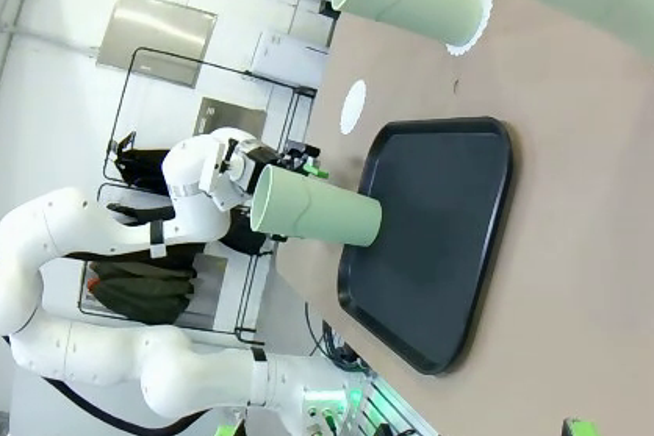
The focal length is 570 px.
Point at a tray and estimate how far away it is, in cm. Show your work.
Position in the image: (438, 174)
Edges: (394, 349), (451, 119)
Apparent span = sqrt((451 - 394)^2 + (349 - 119)^2) = 237 px
Real span ≈ 26.6 cm
Depth = focal length * real span / apparent span = 570 * 26.6 / 237 = 64.0 cm
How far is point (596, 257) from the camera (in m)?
0.404
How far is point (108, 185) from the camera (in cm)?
390.6
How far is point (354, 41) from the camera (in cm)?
100.1
